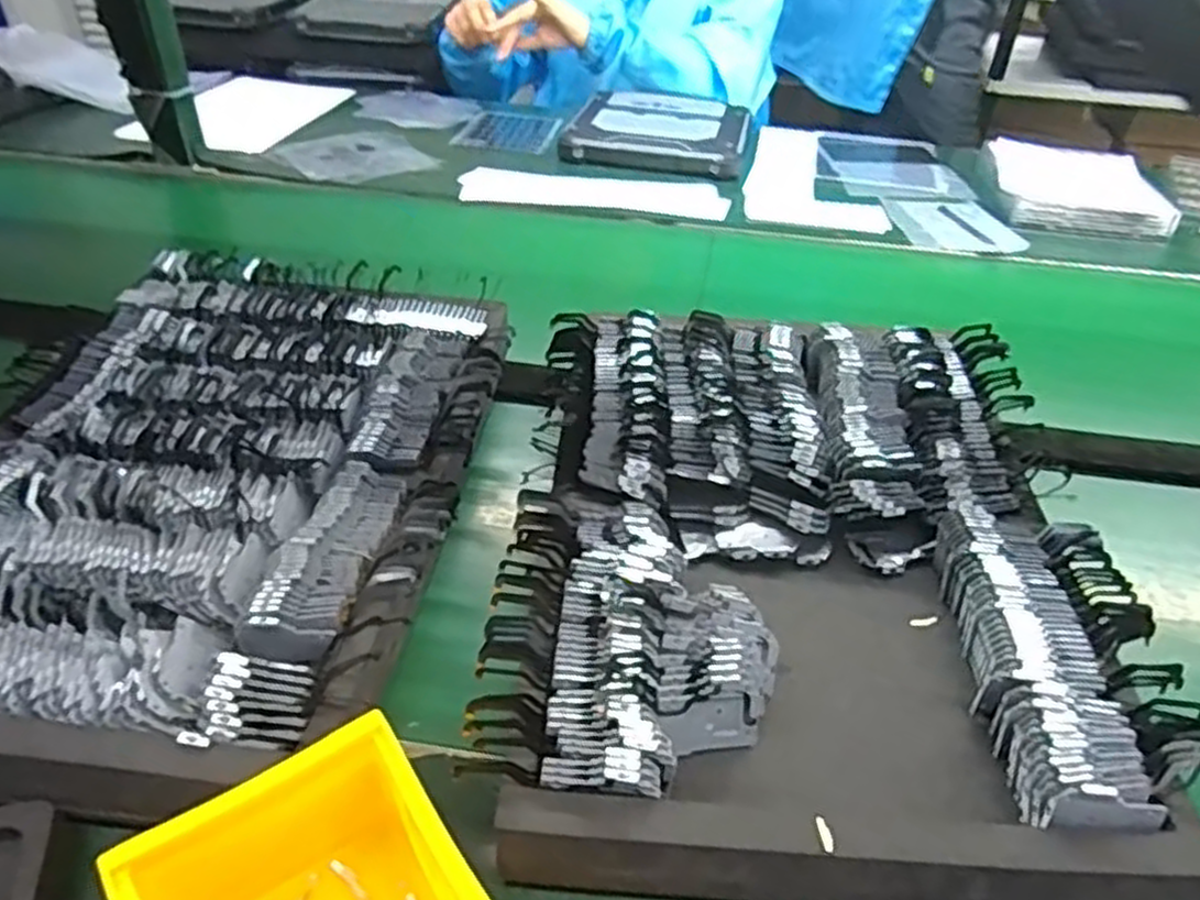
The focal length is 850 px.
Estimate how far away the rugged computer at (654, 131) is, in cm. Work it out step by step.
Opposite edges: (567, 124), (747, 145)
Real size ≈ 21.9 cm
Size in pixels = √((747 − 567)² + (145 − 124)²) = 181 px
Distance = focal length × real size / size in pixels = 850 × 21.9 / 181 = 102.8 cm
